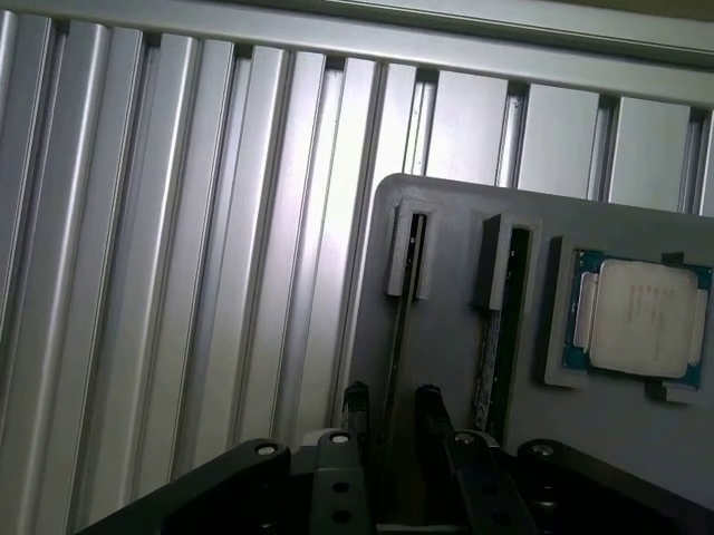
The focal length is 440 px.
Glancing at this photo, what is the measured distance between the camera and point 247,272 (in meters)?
0.18

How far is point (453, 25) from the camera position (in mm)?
189

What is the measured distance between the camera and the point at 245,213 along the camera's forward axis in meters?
0.19

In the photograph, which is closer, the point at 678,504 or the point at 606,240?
the point at 678,504

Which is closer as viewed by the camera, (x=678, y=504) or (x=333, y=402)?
(x=678, y=504)

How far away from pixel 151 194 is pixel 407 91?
0.12 meters

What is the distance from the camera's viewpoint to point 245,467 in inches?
3.53

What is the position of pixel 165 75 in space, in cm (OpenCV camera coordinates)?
(-8.2, -8.5, 18.7)

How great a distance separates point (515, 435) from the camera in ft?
0.58

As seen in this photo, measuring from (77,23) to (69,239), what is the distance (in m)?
0.09

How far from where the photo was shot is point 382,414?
176 mm

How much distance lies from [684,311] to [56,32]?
0.930ft

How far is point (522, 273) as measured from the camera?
0.494 feet

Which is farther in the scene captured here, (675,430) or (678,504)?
(675,430)

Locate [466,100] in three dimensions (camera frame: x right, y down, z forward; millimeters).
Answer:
(47, -73, 187)

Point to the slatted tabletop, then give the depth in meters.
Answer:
(201, 279), 0.185 meters

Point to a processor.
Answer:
[638, 317]

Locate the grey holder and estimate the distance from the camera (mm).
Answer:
[446,333], 177 mm

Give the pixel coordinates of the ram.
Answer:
[402,317]

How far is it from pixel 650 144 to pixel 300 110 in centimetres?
15.1

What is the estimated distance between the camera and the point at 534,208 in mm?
179
